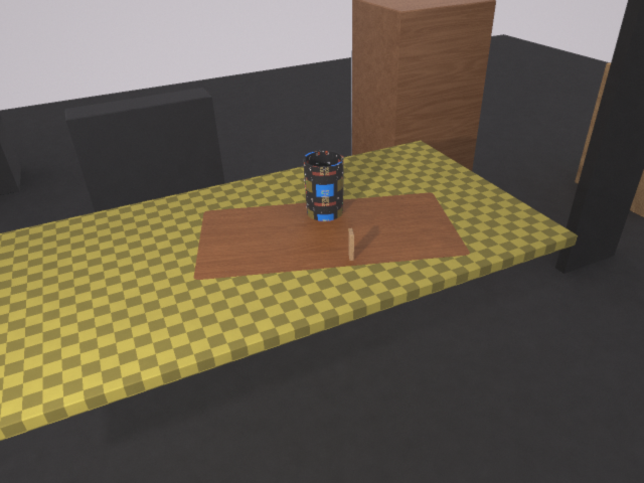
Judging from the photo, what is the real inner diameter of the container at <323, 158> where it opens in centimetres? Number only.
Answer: 9.0
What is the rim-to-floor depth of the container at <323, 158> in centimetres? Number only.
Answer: 14.4
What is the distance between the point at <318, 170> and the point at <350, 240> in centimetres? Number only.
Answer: 20.5
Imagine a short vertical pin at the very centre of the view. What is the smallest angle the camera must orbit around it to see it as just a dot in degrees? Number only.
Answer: 57
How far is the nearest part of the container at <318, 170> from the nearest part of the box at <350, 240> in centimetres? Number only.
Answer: 14.9
